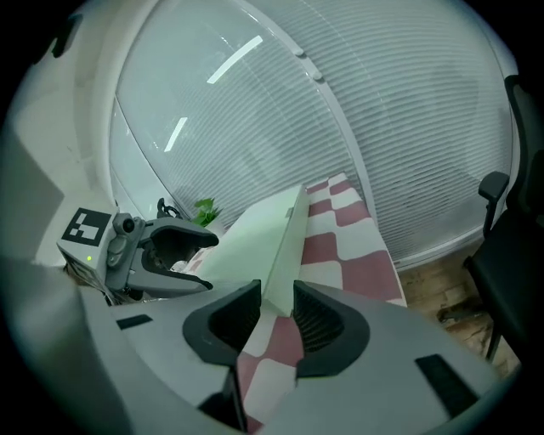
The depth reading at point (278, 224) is 21.3 cm.
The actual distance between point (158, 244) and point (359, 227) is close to 31.2 cm.
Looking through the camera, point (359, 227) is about 19.1 cm away.
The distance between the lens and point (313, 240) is 23.4 cm.
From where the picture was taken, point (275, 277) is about 14.6 cm away.
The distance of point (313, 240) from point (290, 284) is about 10.0 cm.
